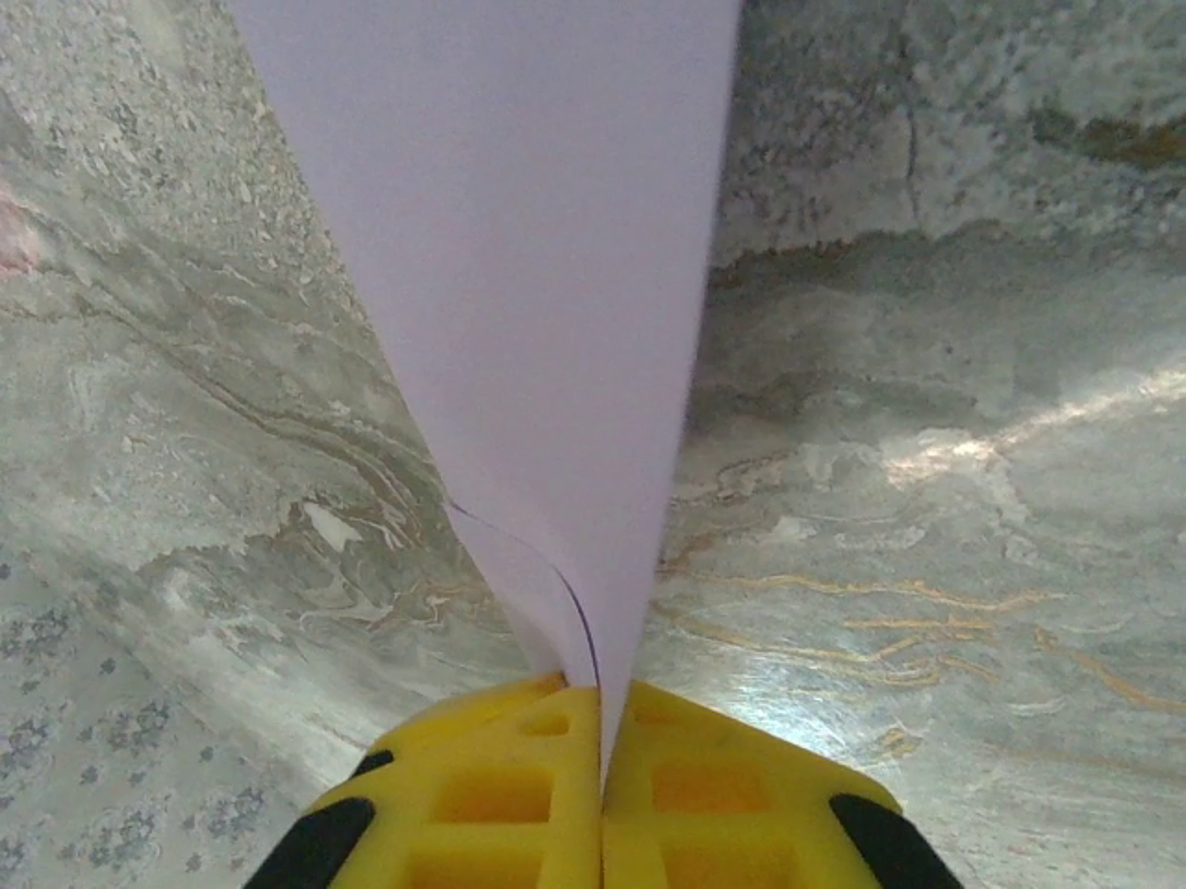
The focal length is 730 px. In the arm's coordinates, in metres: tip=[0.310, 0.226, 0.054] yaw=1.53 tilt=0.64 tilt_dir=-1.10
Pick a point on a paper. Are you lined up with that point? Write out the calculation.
Paper: pixel (508, 158)
Where the gripper would land if lowered straight down: (731, 525)
Error right in the picture ≈ -0.036 m
Error up in the picture ≈ 0.054 m
Picture right, in the arm's axes = (cos(yaw), sin(yaw)) = (cos(1.53), sin(1.53)) = (0.041, 0.999)
Picture up, in the arm's axes = (-sin(yaw), cos(yaw)) = (-0.999, 0.041)
Move = error right × picture right + error up × picture up = -0.036 × (0.041, 0.999) + 0.054 × (-0.999, 0.041) = (-0.055, -0.034) m
Goal = tip + move = (0.310, 0.226) + (-0.055, -0.034) = (0.255, 0.192) m
Length of the move = √((-0.055)² + (-0.034)²) = 0.065 m
Lined up (within 0.02 m)? 0.065 ≥ 0.02, so no
